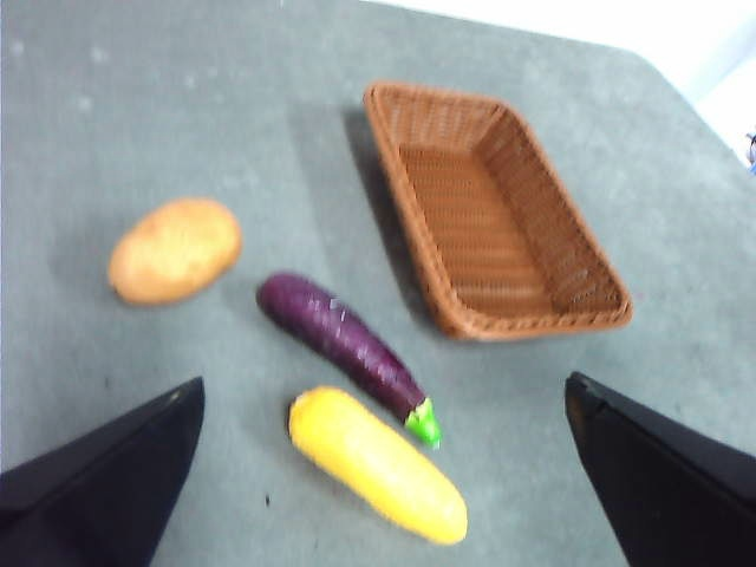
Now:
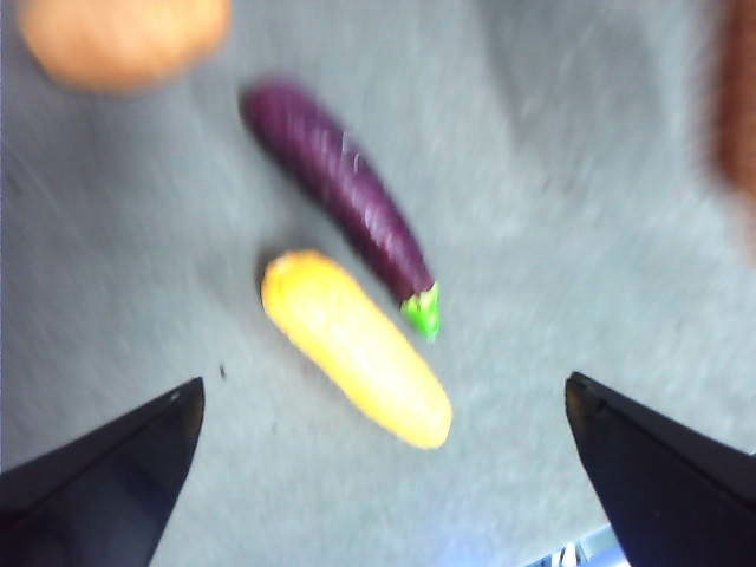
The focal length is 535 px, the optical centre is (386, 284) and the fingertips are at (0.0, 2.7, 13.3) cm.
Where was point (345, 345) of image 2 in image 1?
[358, 453]
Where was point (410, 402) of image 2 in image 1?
[423, 495]
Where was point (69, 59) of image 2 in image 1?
[139, 290]
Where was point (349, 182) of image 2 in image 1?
[341, 331]
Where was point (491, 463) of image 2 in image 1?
[523, 558]
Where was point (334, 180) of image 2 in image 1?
[329, 331]
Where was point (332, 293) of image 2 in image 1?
[340, 412]
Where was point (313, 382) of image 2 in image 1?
[343, 501]
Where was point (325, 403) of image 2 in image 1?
[356, 519]
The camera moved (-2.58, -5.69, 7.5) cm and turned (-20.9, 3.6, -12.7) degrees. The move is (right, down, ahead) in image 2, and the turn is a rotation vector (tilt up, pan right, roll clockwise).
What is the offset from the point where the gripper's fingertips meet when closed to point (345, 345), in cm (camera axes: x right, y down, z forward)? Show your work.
In image 1: (358, 453)
Lens distortion: small
Without the rotation = (358, 453) rotated by (20.9, -3.6, 12.7) degrees = (312, 241)
Disparity in y = 241 - 345 = -104 px
Pixels from centre = 241 - 284 = -43 px
Depth = (focal length * move down - pixels from centre * move ahead) / disparity = (535 * (-5.69) - (-43) * 7.5) / (-104) = (-3044.15 - (-322.5)) / (-104) = -2721.65 / (-104) = 26.2 cm
Right of the camera = (x - centre x) * depth / focal length = (345 - 386) * 26.2 / 535 = -2.0 cm
Down from the camera = (y - centre y) * depth / focal length = (345 - 284) * 26.2 / 535 = 3.0 cm
From the fingertips = (right, down, depth) - fingertips = (-2.0, 3.0, 26.2) - (0.0, 2.7, 13.3) = (-2.0, 0.3, 12.9) cm
Between the fingers? no
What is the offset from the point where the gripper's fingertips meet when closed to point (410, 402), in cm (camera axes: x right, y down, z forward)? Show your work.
In image 1: (423, 495)
Lens distortion: small
Without the rotation = (423, 495) rotated by (20.9, -3.6, 12.7) degrees = (365, 290)
Disparity in y = 290 - 402 = -112 px
Pixels from centre = 290 - 284 = 6 px
Depth = (focal length * move down - pixels from centre * move ahead) / disparity = (535 * (-5.69) - 6 * 7.5) / (-112) = (-3044.15 - 45) / (-112) = -3089.15 / (-112) = 27.6 cm
Right of the camera = (x - centre x) * depth / focal length = (410 - 386) * 27.6 / 535 = 1.2 cm
Down from the camera = (y - centre y) * depth / focal length = (402 - 284) * 27.6 / 535 = 6.1 cm
From the fingertips = (right, down, depth) - fingertips = (1.2, 6.1, 27.6) - (0.0, 2.7, 13.3) = (1.2, 3.4, 14.3) cm
Between the fingers? no
